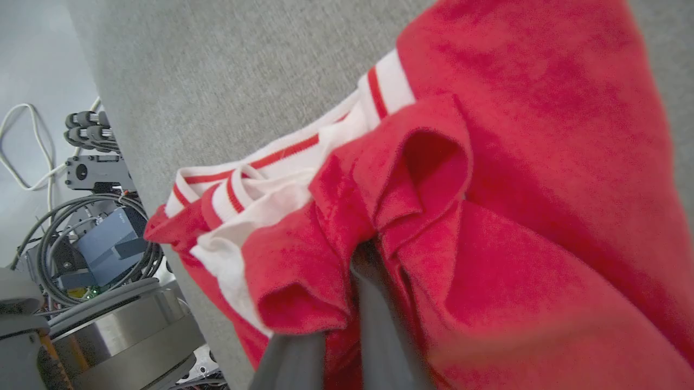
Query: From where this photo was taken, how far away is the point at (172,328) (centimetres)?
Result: Relative to the camera, the point at (172,328) sits at a depth of 30.3 centimetres.
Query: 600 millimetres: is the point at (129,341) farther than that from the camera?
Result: No.
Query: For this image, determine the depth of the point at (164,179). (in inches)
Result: From the viewpoint of this photo, the point at (164,179) is 5.8 inches away.
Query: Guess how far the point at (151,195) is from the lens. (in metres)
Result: The point at (151,195) has a depth from the camera of 0.151 metres.
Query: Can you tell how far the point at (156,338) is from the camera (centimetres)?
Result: The point at (156,338) has a depth from the camera of 28.8 centimetres.
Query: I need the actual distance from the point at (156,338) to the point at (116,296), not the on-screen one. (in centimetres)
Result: Going straight from the point at (156,338) to the point at (116,296) covers 6.5 centimetres.
